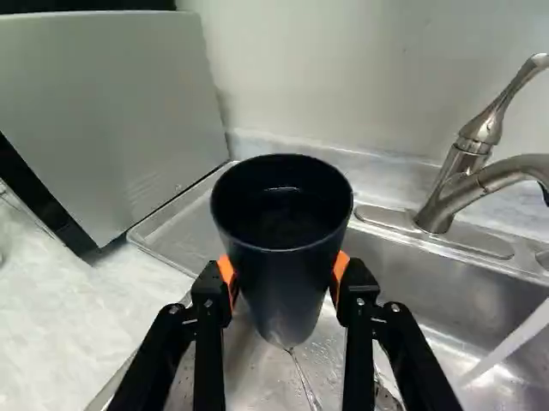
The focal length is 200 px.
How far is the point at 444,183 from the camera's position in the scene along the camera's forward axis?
0.31 m

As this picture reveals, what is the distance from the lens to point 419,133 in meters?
0.39

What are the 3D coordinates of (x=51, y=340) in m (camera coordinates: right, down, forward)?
(-0.294, 0.162, 0.249)

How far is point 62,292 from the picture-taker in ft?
0.98

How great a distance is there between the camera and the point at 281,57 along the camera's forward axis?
1.359 feet

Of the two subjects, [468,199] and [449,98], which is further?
[449,98]

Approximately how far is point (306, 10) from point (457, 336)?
0.68m

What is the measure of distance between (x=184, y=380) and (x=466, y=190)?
44.0 cm

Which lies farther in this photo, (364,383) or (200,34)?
(200,34)

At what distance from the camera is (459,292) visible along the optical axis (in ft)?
1.18

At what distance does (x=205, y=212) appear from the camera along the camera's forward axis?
0.44 metres

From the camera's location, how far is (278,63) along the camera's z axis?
1.390 feet

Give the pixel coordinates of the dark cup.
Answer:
[285, 287]

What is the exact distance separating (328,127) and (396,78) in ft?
0.48

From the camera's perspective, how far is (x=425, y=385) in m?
0.08

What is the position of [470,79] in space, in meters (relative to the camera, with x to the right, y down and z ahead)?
(0.296, -0.212, 0.313)

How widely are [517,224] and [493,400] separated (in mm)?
320

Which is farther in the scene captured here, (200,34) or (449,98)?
(200,34)
